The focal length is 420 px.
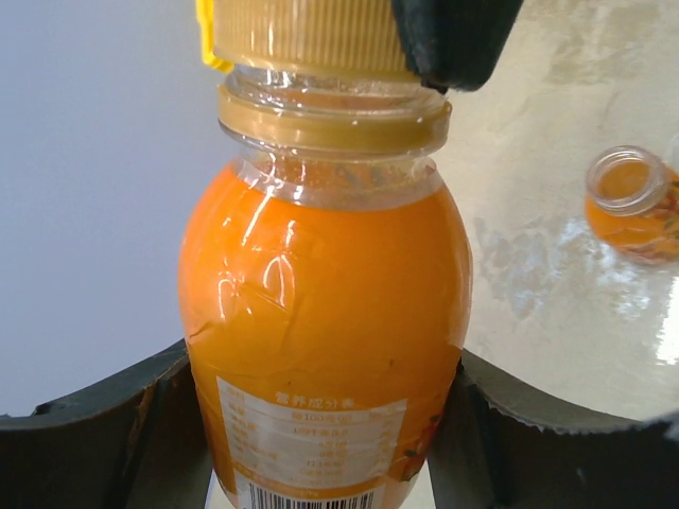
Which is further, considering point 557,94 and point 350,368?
point 557,94

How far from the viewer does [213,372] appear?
0.08 m

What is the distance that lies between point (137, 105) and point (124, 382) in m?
0.57

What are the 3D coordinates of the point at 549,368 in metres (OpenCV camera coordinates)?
(0.173, 0.094, 0.350)

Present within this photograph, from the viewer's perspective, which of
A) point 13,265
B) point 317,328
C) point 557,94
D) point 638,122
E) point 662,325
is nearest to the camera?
point 317,328

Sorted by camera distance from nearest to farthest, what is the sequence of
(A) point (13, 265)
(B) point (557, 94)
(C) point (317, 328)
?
(C) point (317, 328), (B) point (557, 94), (A) point (13, 265)

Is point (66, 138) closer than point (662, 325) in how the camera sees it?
No

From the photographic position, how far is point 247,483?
92 mm

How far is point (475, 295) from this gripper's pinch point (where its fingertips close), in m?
0.30

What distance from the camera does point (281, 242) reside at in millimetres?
67

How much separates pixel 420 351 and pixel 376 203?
28mm

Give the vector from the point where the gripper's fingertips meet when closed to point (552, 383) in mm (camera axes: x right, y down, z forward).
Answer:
(181, 81, 197)

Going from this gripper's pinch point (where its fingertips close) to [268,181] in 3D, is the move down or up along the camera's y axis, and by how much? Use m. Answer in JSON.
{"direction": "up", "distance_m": 0.037}

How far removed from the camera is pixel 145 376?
8.9cm

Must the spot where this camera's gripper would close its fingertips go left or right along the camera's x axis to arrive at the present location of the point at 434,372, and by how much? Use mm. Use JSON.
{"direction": "right", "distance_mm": 25}

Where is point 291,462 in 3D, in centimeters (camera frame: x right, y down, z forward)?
(-1.1, 4.1, 8.2)

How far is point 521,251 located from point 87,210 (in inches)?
20.81

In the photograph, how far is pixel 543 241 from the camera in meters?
0.38

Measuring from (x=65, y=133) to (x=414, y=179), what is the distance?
58.7 centimetres

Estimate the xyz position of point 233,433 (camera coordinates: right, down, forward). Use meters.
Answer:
(-0.023, 0.036, 0.084)

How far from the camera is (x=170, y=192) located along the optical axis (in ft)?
1.96

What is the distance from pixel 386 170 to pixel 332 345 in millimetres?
30

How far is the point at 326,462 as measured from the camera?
0.267ft

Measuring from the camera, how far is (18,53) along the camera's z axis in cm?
47.5

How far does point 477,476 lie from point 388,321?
37 mm

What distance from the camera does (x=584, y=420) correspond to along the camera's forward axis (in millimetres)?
64

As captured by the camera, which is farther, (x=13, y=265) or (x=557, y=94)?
(x=13, y=265)
